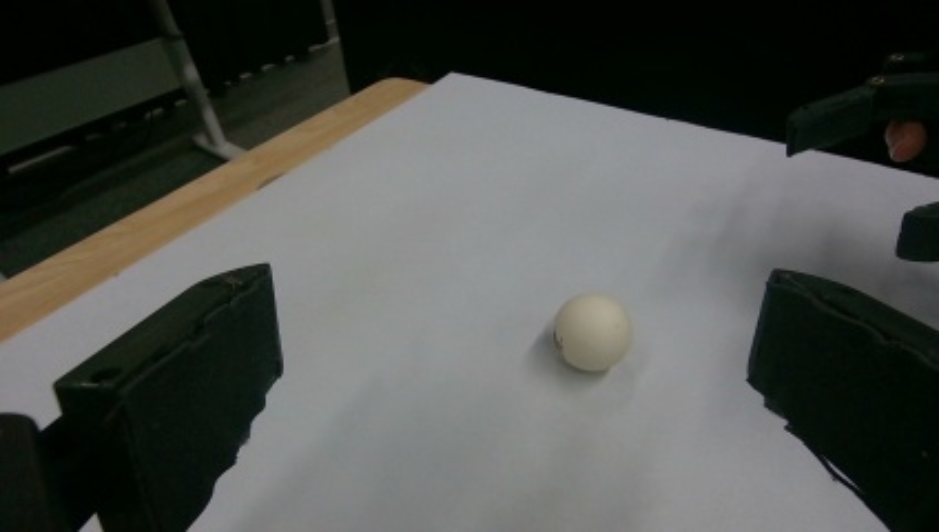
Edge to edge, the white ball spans 37 mm.
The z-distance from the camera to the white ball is 234 mm.
